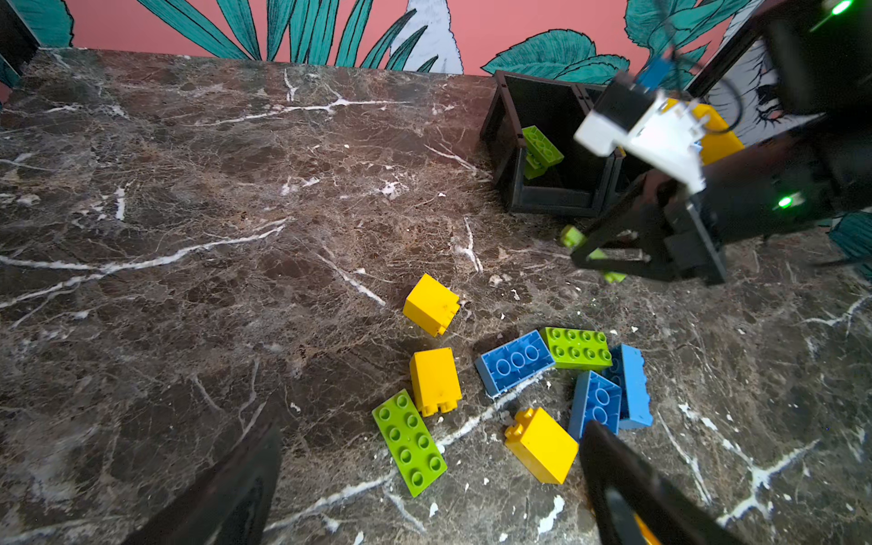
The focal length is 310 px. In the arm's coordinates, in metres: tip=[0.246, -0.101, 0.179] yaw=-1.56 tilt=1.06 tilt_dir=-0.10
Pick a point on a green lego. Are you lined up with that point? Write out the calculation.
Green lego: at (413, 449)
Where the gripper would land if lowered straight down: (380, 462)
Gap right in the image ≈ 0.024 m
Gap up in the image ≈ 0.008 m
Image right, in the arm's axes = (cos(yaw), sin(yaw)) = (cos(-1.56), sin(-1.56)) = (0.011, -1.000)
Image up, in the arm's axes = (-sin(yaw), cos(yaw)) = (1.000, 0.011)
Move = gap right × image right + gap up × image up = 0.024 × (0.011, -1.000) + 0.008 × (1.000, 0.011) = (0.008, -0.024) m
New position = tip + move = (0.246, -0.101) + (0.008, -0.024) = (0.254, -0.125) m
Length of the move = √(0.008² + (-0.024)²) = 0.025 m
Lined up (within 0.02 m)? 0.025 ≥ 0.02, so no
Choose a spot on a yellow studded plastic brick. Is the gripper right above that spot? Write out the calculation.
Yellow studded plastic brick: at (431, 307)
Where the gripper would land if lowered straight down: (380, 462)
Gap right in the image ≈ 0.035 m
Gap up in the image ≈ 0.109 m
Image right, in the arm's axes = (cos(yaw), sin(yaw)) = (cos(-1.56), sin(-1.56)) = (0.011, -1.000)
Image up, in the arm's axes = (-sin(yaw), cos(yaw)) = (1.000, 0.011)
Move = gap right × image right + gap up × image up = 0.035 × (0.011, -1.000) + 0.109 × (1.000, 0.011) = (0.109, -0.034) m
New position = tip + move = (0.246, -0.101) + (0.109, -0.034) = (0.355, -0.135) m
Length of the move = √(0.109² + (-0.034)²) = 0.114 m
Lined up (within 0.02 m)? 0.114 ≥ 0.02, so no
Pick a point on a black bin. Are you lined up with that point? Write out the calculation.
Black bin: at (579, 186)
Where the gripper would land if lowered straight down: (380, 462)
Gap right in the image ≈ 0.236 m
Gap up in the image ≈ 0.287 m
Image right, in the arm's axes = (cos(yaw), sin(yaw)) = (cos(-1.56), sin(-1.56)) = (0.011, -1.000)
Image up, in the arm's axes = (-sin(yaw), cos(yaw)) = (1.000, 0.011)
Move = gap right × image right + gap up × image up = 0.236 × (0.011, -1.000) + 0.287 × (1.000, 0.011) = (0.290, -0.233) m
New position = tip + move = (0.246, -0.101) + (0.290, -0.233) = (0.536, -0.334) m
Length of the move = √(0.290² + (-0.233)²) = 0.372 m
Lined up (within 0.02 m)? 0.372 ≥ 0.02, so no
